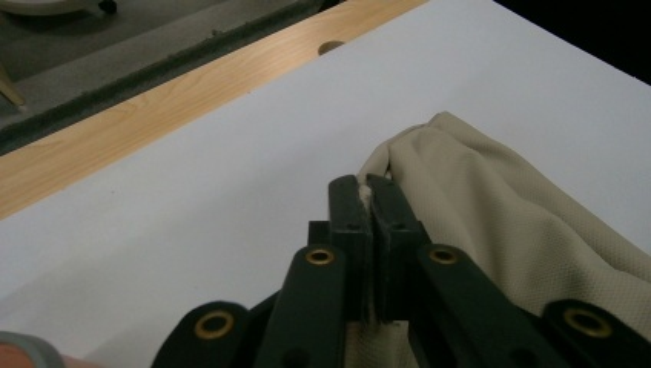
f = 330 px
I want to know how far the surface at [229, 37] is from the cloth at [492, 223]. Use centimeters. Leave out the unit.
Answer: 146.2
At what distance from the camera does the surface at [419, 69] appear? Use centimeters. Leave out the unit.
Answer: 40.6
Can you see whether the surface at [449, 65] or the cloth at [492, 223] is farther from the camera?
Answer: surface at [449, 65]
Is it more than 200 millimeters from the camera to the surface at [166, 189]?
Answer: yes
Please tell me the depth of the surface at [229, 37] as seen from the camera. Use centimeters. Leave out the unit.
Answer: 138.7
